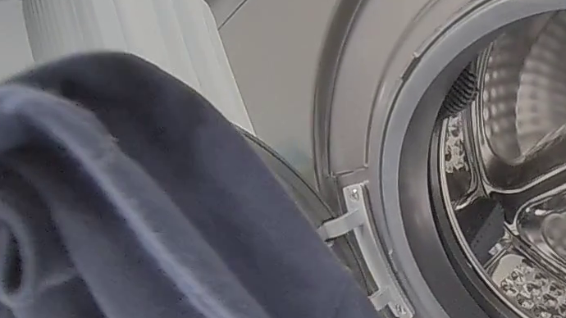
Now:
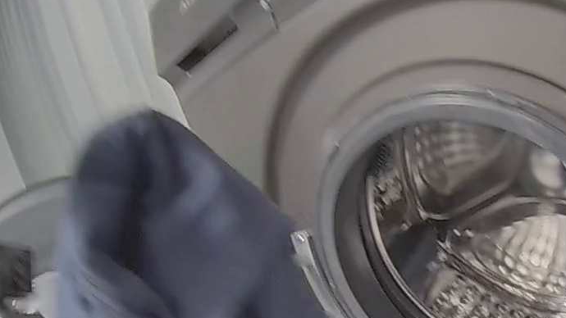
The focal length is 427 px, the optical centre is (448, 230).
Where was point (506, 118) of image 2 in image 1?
out of view
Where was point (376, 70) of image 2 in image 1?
out of view
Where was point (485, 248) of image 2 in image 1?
[556, 232]
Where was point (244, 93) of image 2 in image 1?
[296, 1]
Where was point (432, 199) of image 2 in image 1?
[499, 170]
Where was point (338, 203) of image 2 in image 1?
[407, 143]
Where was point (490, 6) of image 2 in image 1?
out of view
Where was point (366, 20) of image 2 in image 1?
out of view
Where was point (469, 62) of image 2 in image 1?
out of view
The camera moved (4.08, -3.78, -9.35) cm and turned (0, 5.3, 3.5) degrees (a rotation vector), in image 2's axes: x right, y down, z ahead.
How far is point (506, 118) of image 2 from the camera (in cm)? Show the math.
Same point in image 1: out of view, so can't triangulate
Depth by eye ~ 27.6 cm
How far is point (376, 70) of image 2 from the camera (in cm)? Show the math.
Same point in image 1: out of view, so can't triangulate
Depth by eye ~ 31.2 cm
